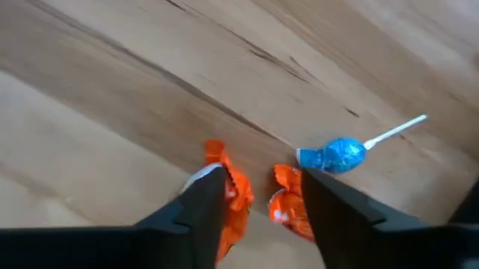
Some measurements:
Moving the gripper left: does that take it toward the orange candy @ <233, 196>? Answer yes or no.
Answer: yes
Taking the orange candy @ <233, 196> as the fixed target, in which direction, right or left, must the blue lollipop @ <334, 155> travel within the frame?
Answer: left
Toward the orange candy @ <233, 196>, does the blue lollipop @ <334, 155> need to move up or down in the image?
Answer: down
